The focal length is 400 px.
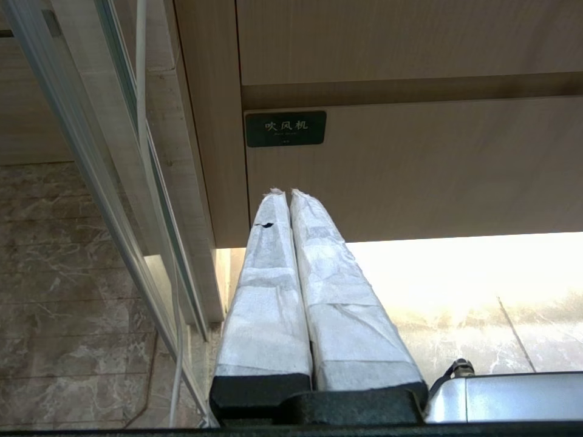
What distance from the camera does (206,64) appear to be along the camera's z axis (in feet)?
1.370

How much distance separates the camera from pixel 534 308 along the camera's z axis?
2.792 ft

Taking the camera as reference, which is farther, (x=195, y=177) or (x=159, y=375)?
(x=159, y=375)

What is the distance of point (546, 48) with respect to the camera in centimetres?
45.8

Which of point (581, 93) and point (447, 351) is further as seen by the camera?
point (447, 351)

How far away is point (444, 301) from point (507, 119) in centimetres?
44.3

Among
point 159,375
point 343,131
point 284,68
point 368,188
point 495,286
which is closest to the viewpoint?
point 284,68

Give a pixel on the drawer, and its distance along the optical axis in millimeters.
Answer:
(460, 164), 574 millimeters

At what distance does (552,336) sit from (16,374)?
101.8 cm

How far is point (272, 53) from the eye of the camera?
1.380 feet

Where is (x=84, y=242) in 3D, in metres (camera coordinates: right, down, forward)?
(-0.487, 0.056, 0.877)

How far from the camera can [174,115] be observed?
1.313 feet

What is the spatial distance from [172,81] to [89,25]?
10.5 cm

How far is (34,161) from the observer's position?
3.459 feet

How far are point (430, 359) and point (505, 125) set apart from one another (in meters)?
0.451

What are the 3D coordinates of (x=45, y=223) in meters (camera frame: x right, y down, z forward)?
(-0.607, 0.013, 0.912)

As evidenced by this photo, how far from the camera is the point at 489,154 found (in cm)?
56.5

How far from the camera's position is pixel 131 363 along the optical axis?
699mm
